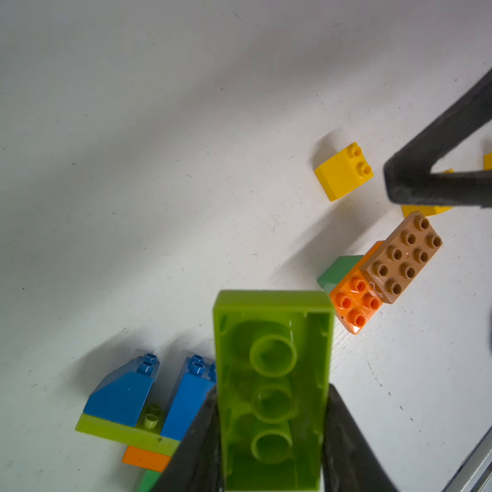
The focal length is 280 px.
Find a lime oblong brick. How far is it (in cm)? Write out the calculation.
Pixel: (273, 340)
Edges: (217, 390), (327, 390)
Size in the image = 327 - 217 = 110 px
Actual size ≈ 3.2 cm
Depth = focal length * actual size / size in the image = 280 * 3.2 / 110 = 8.1 cm
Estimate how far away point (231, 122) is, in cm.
23.3
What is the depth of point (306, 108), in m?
0.253
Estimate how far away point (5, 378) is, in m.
0.181
